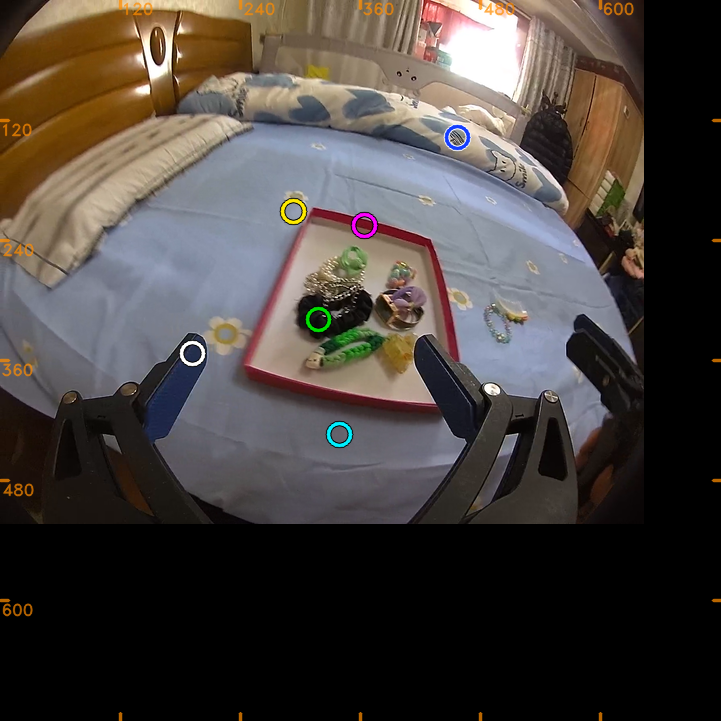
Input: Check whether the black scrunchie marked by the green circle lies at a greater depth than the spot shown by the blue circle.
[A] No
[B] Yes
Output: A
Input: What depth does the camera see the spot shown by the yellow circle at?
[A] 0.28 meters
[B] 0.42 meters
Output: B
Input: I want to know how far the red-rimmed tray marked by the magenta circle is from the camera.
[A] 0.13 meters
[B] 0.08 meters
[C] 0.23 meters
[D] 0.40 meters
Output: D
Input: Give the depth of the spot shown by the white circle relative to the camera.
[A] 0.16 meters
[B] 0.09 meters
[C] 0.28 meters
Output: B
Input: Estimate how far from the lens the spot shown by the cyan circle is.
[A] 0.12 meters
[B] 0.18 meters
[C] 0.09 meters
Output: B
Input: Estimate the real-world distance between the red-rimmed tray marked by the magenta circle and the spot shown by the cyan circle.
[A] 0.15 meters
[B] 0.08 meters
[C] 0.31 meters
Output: C
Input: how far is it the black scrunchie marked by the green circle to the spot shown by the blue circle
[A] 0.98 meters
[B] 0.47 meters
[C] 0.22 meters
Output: A
